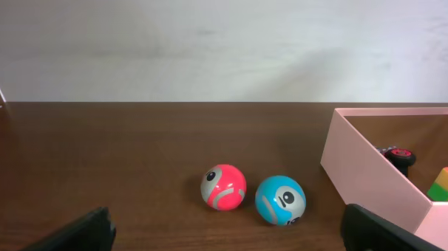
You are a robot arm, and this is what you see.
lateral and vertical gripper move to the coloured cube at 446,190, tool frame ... right by 284 mm and down by 132 mm
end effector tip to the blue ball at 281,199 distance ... 186 mm
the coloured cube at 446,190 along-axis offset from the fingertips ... 176 mm
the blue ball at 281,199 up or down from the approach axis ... down
